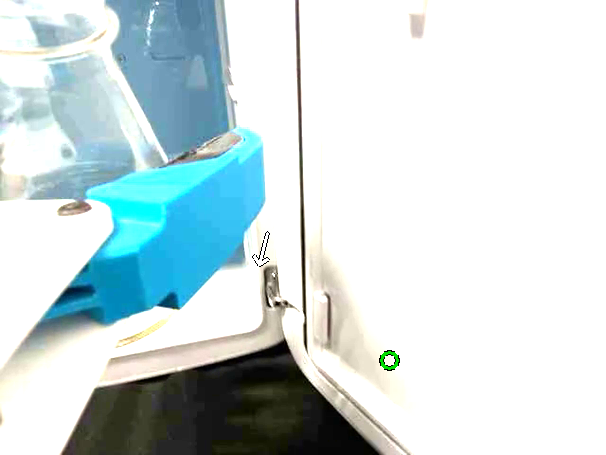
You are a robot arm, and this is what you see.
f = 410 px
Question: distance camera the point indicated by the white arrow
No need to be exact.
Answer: 27 cm.

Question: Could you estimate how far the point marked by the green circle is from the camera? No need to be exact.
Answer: 21 cm.

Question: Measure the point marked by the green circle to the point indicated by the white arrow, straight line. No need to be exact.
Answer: 10 cm.

